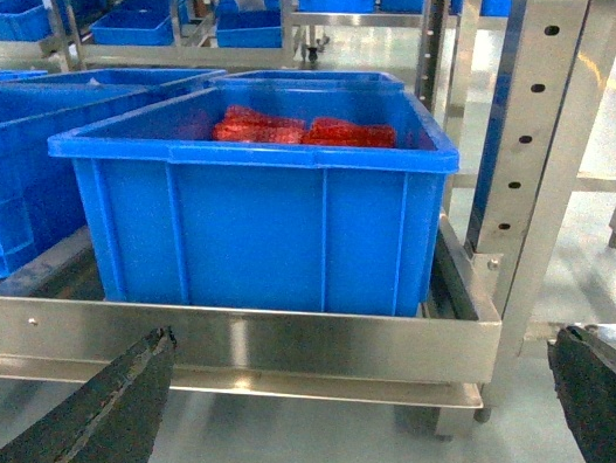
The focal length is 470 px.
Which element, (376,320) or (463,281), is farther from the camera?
(463,281)

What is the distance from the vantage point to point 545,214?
0.535 meters

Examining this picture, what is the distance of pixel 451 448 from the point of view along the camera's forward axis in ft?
2.284

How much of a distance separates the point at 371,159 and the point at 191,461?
554 mm

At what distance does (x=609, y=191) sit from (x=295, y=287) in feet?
3.336

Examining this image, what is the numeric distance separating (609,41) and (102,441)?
52.8cm

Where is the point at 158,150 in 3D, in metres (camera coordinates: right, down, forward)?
(-0.123, -0.067, 0.388)

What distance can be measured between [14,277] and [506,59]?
531 millimetres

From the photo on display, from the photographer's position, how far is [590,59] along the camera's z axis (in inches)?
17.54

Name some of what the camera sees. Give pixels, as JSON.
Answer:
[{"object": "rail", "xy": [229, 337]}]

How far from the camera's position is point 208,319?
1.421ft

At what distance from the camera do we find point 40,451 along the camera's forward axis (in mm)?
65

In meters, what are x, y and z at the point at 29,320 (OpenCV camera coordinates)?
(-0.268, 0.086, 0.454)

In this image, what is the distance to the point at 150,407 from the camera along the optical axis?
0.289 feet

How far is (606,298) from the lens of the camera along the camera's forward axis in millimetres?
1004

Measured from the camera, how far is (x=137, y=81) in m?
1.214

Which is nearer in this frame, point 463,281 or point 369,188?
point 369,188

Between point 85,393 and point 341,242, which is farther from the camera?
point 341,242
